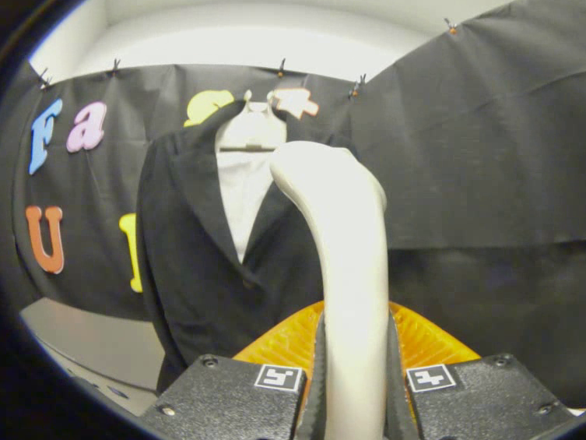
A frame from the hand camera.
Q1. Give me the range from the camera to the surface at (254, 313).
A1. Roughly 0.343m

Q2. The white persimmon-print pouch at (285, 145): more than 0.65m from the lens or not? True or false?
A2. There isn't a white persimmon-print pouch in this view.

Q3. Does this frame include the steamer? True or false?
A3. True

